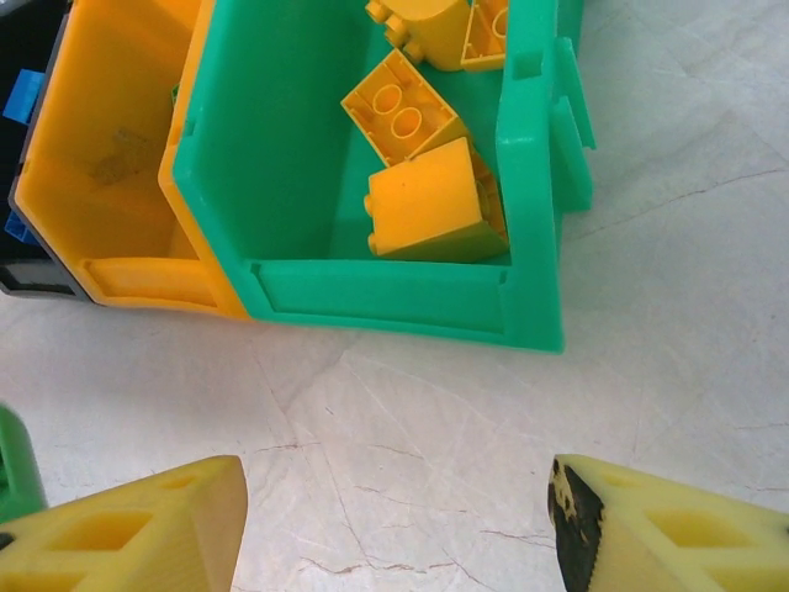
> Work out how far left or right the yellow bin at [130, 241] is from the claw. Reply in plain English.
The left-right offset of the yellow bin at [130, 241] with respect to the end effector is 14.4 centimeters to the left.
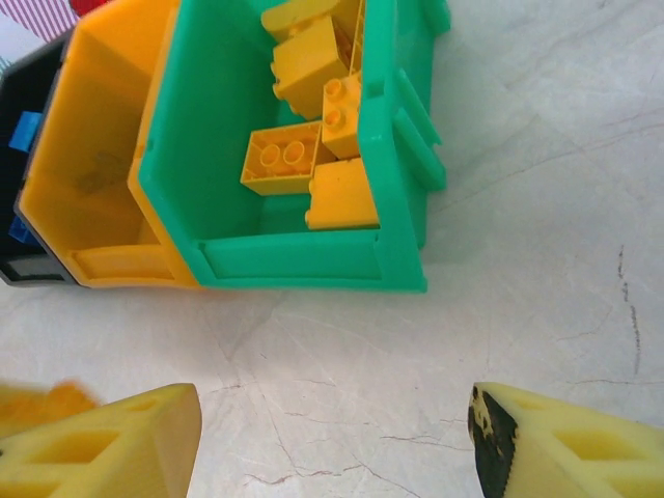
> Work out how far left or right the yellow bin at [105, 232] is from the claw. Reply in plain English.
The left-right offset of the yellow bin at [105, 232] with respect to the end effector is 15.8 centimeters to the left.
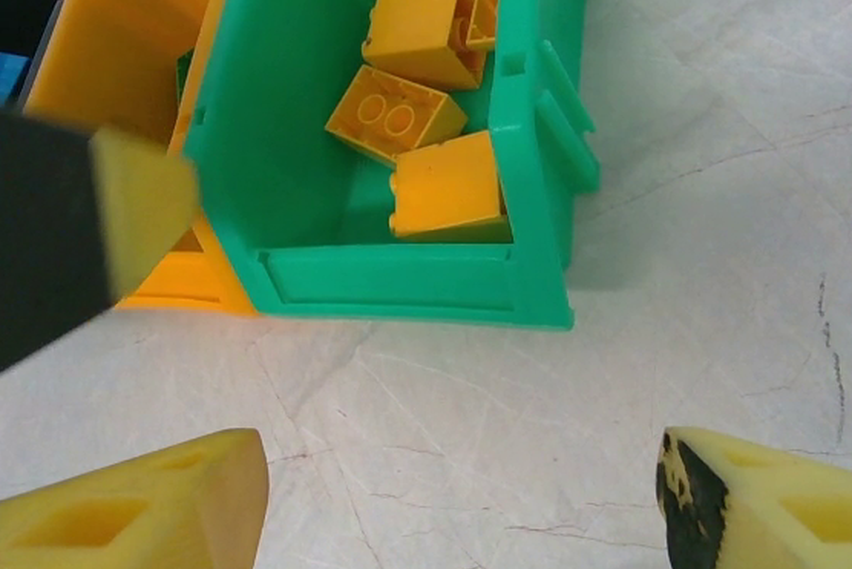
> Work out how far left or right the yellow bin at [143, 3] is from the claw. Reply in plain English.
The left-right offset of the yellow bin at [143, 3] with respect to the end effector is 15.7 centimeters to the left.
